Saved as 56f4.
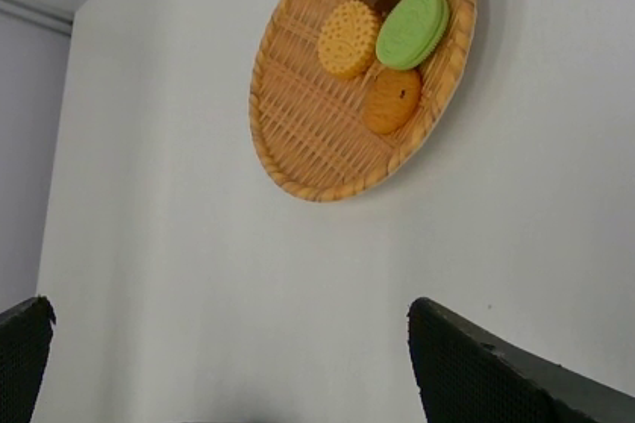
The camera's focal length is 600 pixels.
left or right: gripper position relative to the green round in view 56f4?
Left

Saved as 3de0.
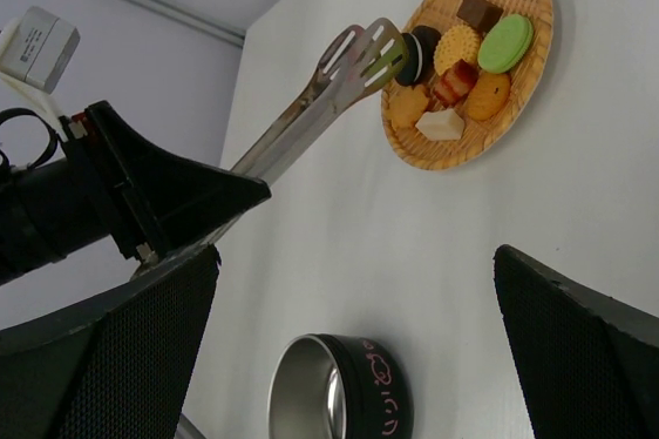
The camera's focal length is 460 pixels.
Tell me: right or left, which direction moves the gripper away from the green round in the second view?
Left

